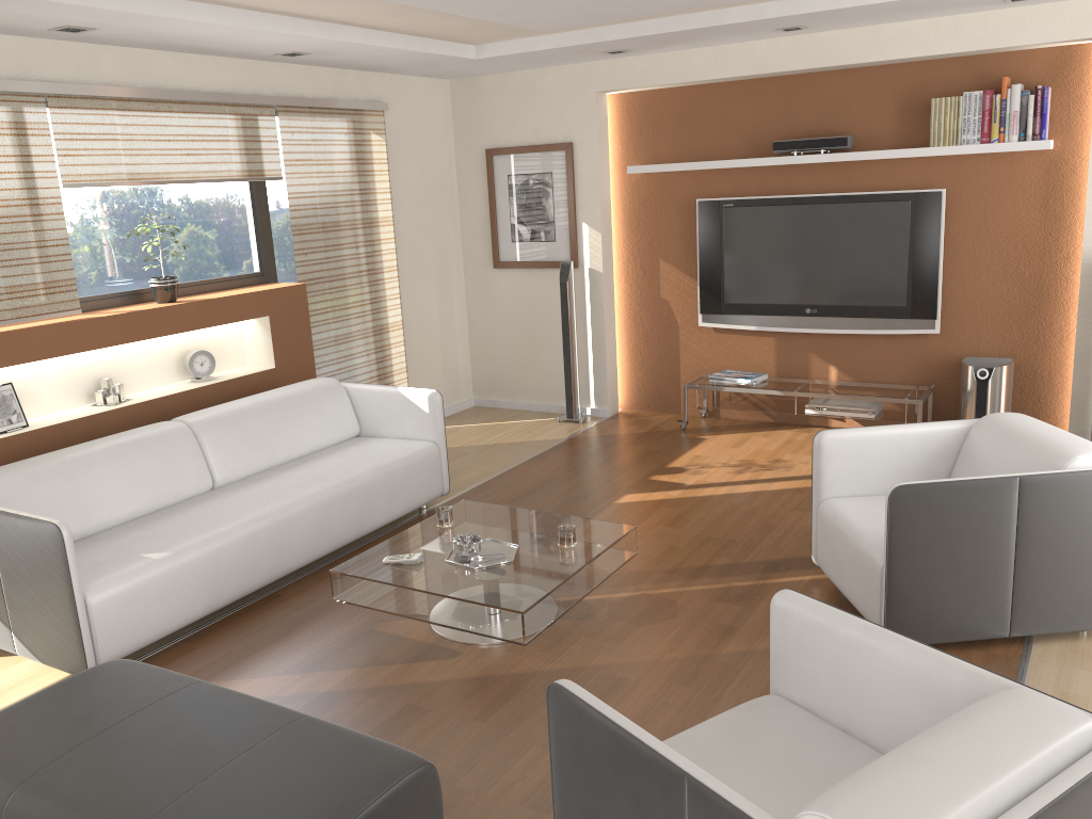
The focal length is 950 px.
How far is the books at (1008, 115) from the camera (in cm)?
541.9
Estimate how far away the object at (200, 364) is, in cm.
540.7
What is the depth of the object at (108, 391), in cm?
493.0
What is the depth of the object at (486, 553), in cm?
376.9
